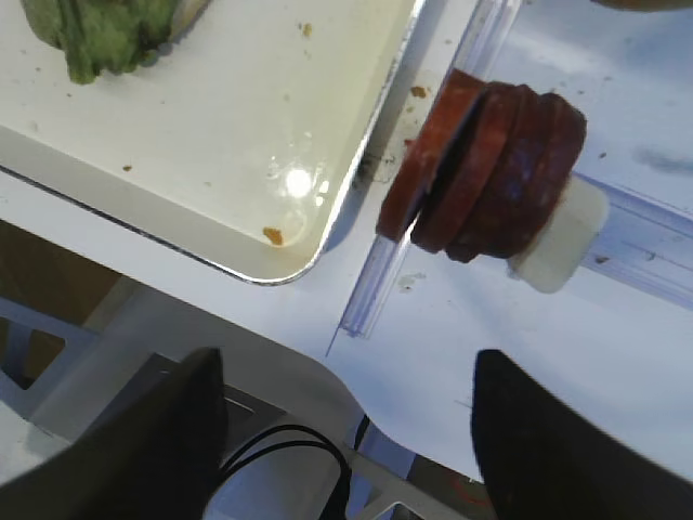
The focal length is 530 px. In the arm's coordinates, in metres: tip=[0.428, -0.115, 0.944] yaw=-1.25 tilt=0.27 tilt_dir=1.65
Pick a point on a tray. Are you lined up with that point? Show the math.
Tray: pixel (218, 151)
Going straight down, the gripper lands at: (419, 232)
Error right in the image ≈ -0.093 m
Error up in the image ≈ 0.033 m
Image right, in the arm's axes = (cos(yaw), sin(yaw)) = (cos(-1.25), sin(-1.25)) = (0.315, -0.949)
Image up, in the arm's axes = (-sin(yaw), cos(yaw)) = (0.949, 0.315)
Move = error right × image right + error up × image up = -0.093 × (0.315, -0.949) + 0.033 × (0.949, 0.315) = (0.002, 0.099) m
Target = tip + move = (0.428, -0.115) + (0.002, 0.099) = (0.430, -0.016) m
Length of the move = √(0.002² + 0.099²) = 0.099 m
Lined up (within 0.02 m)? 0.099 ≥ 0.02, so no
